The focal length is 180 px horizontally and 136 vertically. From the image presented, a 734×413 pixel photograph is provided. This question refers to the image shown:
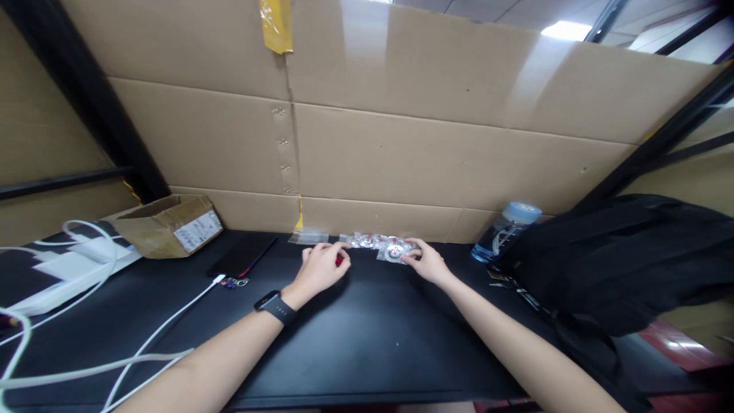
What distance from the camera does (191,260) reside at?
1.356 ft

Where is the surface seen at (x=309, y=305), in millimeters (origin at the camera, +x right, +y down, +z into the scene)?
(-127, 262, 350)

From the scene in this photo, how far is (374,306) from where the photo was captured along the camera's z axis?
375 mm

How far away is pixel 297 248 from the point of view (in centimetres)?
50.0

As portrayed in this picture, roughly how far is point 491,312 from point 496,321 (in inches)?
0.64

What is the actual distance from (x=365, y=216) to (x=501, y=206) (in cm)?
40.4

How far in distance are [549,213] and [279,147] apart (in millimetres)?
799

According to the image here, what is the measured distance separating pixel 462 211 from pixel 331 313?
46.8 centimetres

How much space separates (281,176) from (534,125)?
59.5 cm

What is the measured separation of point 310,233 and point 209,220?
0.257m

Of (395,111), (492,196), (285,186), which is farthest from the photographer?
(492,196)

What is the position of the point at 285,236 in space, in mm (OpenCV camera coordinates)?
(-265, 124, 530)

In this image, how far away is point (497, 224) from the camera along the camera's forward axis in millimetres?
497

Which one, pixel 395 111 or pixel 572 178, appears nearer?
pixel 395 111

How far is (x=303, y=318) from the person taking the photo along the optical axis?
1.090 ft

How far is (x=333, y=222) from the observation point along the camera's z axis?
0.547 m

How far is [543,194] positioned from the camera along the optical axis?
51.1 cm

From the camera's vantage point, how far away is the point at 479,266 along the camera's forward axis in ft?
1.775

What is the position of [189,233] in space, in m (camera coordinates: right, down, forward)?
(-0.434, 0.091, 0.418)

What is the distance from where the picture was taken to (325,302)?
0.371 metres

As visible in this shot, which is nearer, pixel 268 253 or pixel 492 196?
pixel 268 253

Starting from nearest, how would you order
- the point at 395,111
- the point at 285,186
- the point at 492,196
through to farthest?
the point at 395,111
the point at 285,186
the point at 492,196

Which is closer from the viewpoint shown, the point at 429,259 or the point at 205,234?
the point at 429,259
